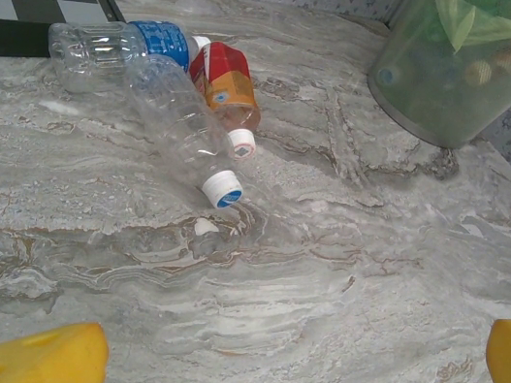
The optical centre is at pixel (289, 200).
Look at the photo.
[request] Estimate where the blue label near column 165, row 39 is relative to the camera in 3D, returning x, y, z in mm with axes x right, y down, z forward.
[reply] -126, -163, 383
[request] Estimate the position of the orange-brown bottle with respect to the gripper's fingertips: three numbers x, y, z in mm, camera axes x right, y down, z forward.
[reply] -74, -166, 298
